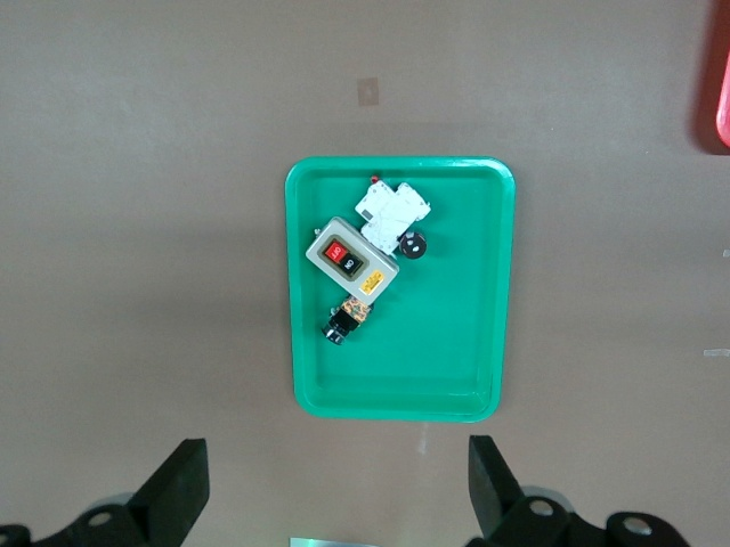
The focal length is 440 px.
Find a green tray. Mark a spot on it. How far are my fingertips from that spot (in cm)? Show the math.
Where the fingertips would meet: pixel (340, 445), depth ~ 16.4 cm
Green tray: pixel (400, 388), depth ~ 59.3 cm
Forward = object depth - fingertip depth = 59.3 - 16.4 = 42.9 cm
Right of the fingertips ~ 5.4 cm
Down from the fingertips ~ 8.5 cm
Straight-line distance = sqrt(forward**2 + right**2 + down**2) = sqrt(42.9**2 + 5.4**2 + 8.5**2) = 44.1 cm
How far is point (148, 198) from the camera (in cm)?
55.6
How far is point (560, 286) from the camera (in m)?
0.55
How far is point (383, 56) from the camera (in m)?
0.50
